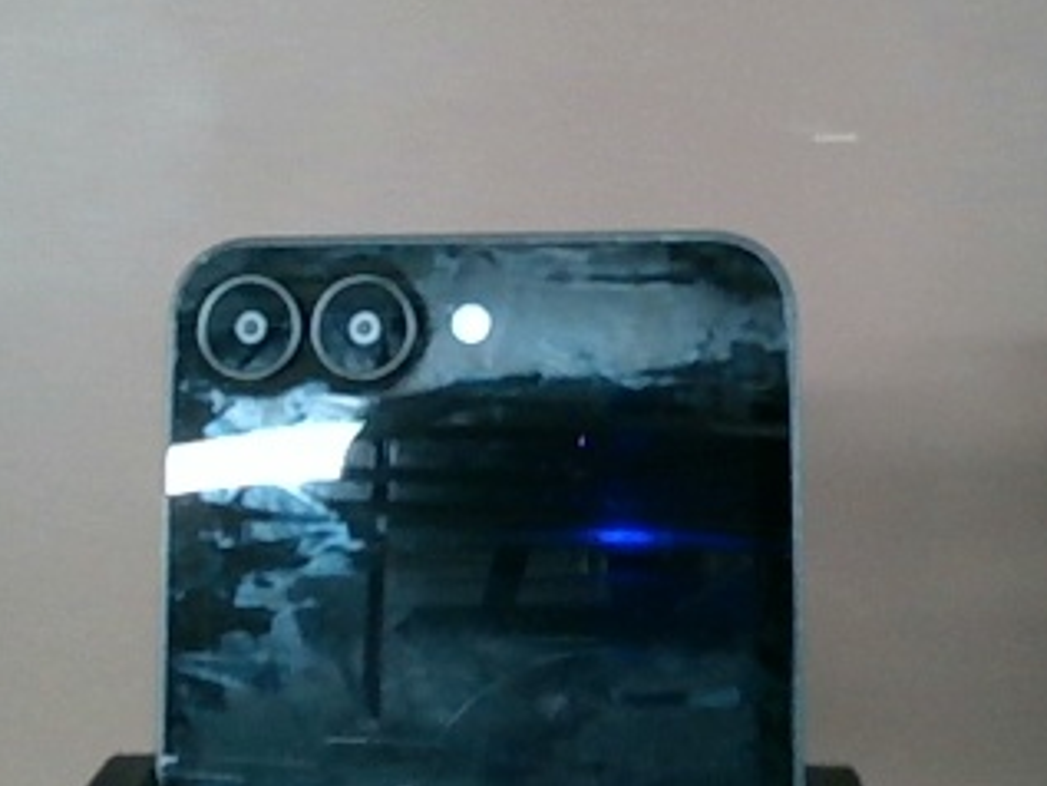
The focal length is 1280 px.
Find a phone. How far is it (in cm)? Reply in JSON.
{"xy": [483, 473], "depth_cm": 15.3}
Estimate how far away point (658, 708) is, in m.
0.147
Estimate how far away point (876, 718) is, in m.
0.418
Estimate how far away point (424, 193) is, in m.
0.390
